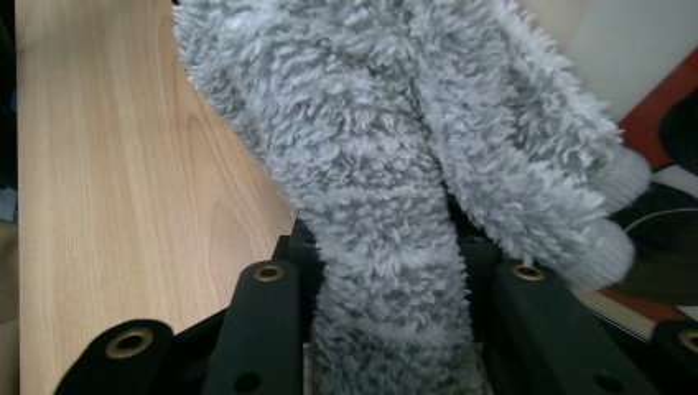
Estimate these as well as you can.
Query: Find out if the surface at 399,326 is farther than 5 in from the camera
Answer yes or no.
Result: no
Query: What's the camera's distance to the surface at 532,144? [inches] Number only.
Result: 2.9
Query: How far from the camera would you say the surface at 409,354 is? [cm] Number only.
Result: 6.9
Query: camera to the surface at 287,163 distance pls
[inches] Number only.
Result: 3.0
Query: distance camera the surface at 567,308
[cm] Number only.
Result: 6.2
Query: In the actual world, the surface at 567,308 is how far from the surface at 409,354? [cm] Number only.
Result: 3.0
